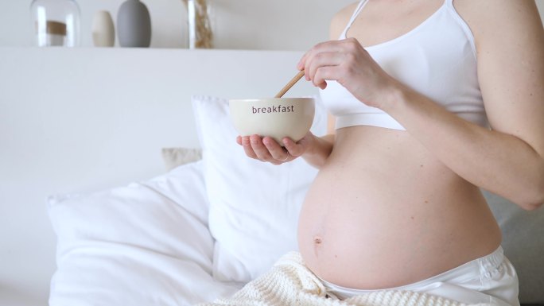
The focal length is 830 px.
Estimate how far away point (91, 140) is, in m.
2.255
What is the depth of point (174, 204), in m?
2.023
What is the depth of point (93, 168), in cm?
226.4
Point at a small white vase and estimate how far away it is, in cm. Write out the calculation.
Position in the image: (103, 29)
Opposite edges: (101, 10), (105, 46)
Apparent size = sqrt((105 - 101)^2 + (46 - 10)^2) = 36 px
Physical size ≈ 10.0 cm
Depth = focal length * physical size / apparent size = 830 * 10.0 / 36 = 230.6 cm
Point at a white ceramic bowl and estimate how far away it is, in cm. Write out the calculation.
Position in the image: (273, 117)
Opposite edges: (231, 116), (312, 118)
Apparent size = sqrt((312 - 231)^2 + (118 - 116)^2) = 81 px
Physical size ≈ 13.8 cm
Depth = focal length * physical size / apparent size = 830 * 13.8 / 81 = 141.4 cm
